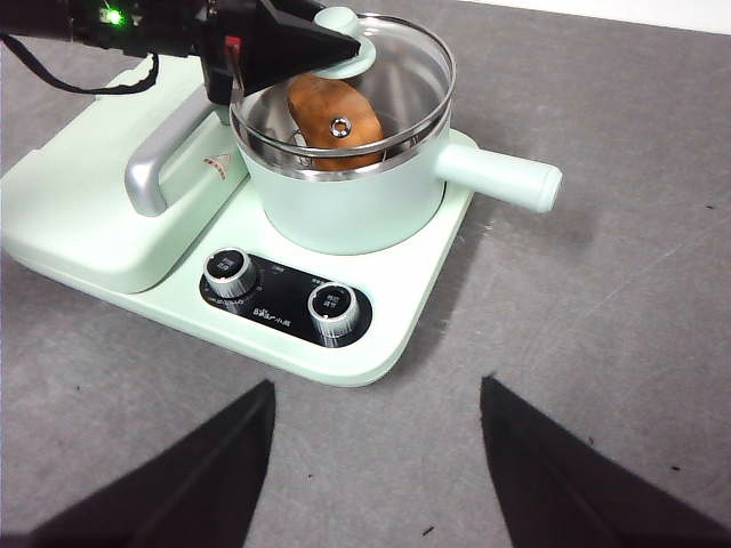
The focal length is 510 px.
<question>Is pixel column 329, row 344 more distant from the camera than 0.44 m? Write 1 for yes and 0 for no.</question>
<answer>0</answer>
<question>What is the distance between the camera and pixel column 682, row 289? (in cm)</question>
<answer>41.2 cm.</answer>
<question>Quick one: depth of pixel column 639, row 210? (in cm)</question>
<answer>46.3 cm.</answer>
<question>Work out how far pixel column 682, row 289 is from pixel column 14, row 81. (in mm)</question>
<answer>811 mm.</answer>
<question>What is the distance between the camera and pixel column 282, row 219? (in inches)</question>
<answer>15.1 in.</answer>
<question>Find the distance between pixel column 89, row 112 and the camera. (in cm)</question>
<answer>47.1 cm.</answer>
